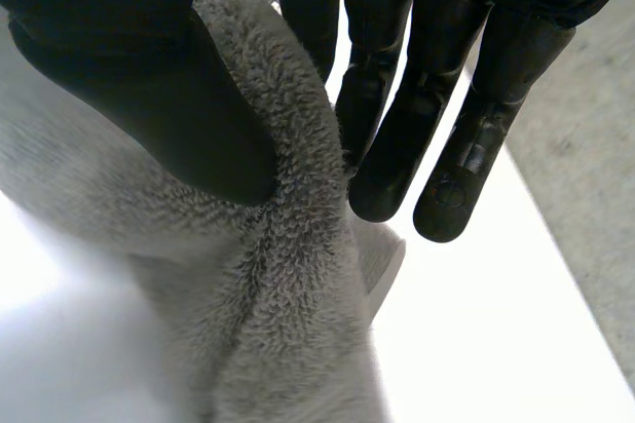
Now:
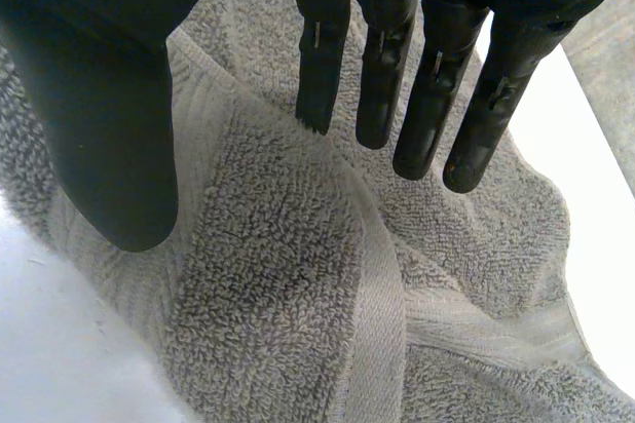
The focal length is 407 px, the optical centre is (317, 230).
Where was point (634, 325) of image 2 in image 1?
[512, 284]
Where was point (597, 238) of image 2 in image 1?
[484, 225]
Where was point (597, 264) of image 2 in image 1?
[483, 246]
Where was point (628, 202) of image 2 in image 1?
[515, 182]
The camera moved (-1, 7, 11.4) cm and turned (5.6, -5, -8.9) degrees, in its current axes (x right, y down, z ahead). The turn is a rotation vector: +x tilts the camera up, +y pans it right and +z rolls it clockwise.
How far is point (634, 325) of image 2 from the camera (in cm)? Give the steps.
Match in image 1: (512, 284)
Lens distortion: small
Without the rotation = (512, 284) rotated by (-5.6, 5, 8.9) degrees = (548, 363)
Disparity in x = 548 − 634 = -86 px
Pixels from centre = 548 − 317 = 231 px
Depth = (focal length × move right − pixels from centre × move ahead) / disparity = (407 × (-1) − 231 × 11.4) / (-86) = (-407 − 2633.4) / (-86) = -3040.4 / (-86) = 35.4 cm
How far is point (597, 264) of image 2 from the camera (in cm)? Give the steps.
Match in image 1: (483, 246)
Lens distortion: small
Without the rotation = (483, 246) rotated by (-5.6, 5, 8.9) degrees = (520, 317)
Disparity in x = 520 − 597 = -77 px
Pixels from centre = 520 − 317 = 203 px
Depth = (focal length × move right − pixels from centre × move ahead) / disparity = (407 × (-1) − 203 × 11.4) / (-77) = (-407 − 2314.2) / (-77) = -2721.2 / (-77) = 35.3 cm
